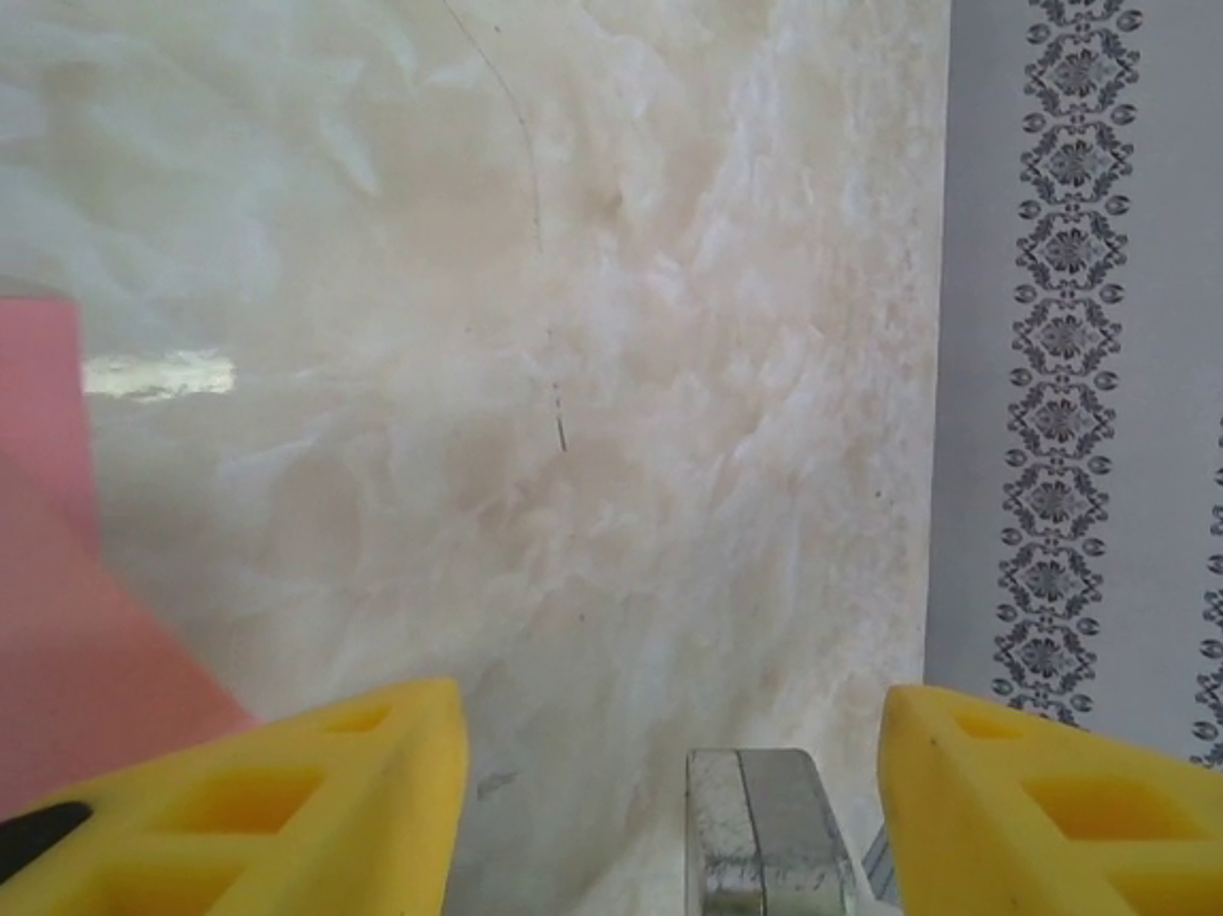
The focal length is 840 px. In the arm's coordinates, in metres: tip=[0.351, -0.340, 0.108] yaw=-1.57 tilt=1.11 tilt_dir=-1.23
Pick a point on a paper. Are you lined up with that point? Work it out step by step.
Paper: at (67, 642)
Going straight down, the gripper lands at: (184, 584)
Offset right in the picture ≈ -0.017 m
Offset up in the picture ≈ -0.003 m
Picture right, in the arm's axes = (cos(yaw), sin(yaw)) = (cos(-1.57), sin(-1.57)) = (0.001, -1.000)
Picture up, in the arm's axes = (-sin(yaw), cos(yaw)) = (1.000, 0.001)
Move = offset right · picture right + offset up · picture up = -0.017 · (0.001, -1.000) + (-0.003) · (1.000, 0.001) = (-0.003, 0.017) m
Goal = tip + move = (0.351, -0.340) + (-0.003, 0.017) = (0.348, -0.323) m
Length of the move = √((-0.003)² + 0.017²) = 0.017 m
Lined up (within 0.02 m)? 0.017 < 0.02, so yes
